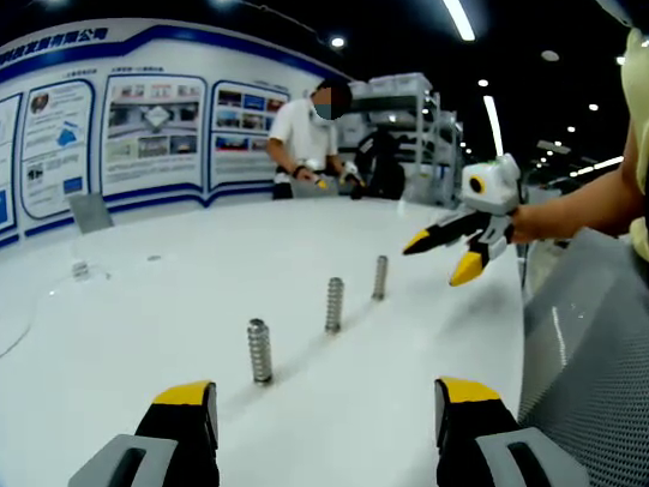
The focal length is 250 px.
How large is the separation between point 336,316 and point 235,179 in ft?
7.900

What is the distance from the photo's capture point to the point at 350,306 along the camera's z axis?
30.9 centimetres

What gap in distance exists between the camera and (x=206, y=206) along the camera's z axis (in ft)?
7.233

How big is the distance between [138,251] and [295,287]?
1.345 feet

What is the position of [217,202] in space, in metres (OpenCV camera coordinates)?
(-1.023, -0.413, 2.280)

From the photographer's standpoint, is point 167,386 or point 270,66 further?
point 270,66

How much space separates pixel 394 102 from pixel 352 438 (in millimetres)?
2803

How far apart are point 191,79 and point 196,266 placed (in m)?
2.208

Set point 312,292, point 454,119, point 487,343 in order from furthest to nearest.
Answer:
point 454,119 → point 312,292 → point 487,343

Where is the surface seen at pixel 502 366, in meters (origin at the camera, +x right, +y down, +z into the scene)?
(0.182, 0.119, 0.188)

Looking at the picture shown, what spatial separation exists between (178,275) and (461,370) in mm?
416

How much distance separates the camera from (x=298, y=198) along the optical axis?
155.3 centimetres

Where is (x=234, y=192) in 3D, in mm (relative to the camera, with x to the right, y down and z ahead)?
(-894, -521, 2400)

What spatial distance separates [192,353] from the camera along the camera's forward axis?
0.200 meters

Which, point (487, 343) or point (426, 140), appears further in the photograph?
point (426, 140)

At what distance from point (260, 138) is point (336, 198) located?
1.397m

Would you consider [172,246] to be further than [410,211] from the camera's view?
No

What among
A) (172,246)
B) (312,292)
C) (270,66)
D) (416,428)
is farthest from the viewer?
(270,66)

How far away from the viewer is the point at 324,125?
4.519ft

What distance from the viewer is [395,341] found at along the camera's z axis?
0.791 feet

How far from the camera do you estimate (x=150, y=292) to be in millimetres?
304

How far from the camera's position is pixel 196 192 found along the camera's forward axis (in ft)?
6.828

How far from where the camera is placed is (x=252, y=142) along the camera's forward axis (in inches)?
94.30
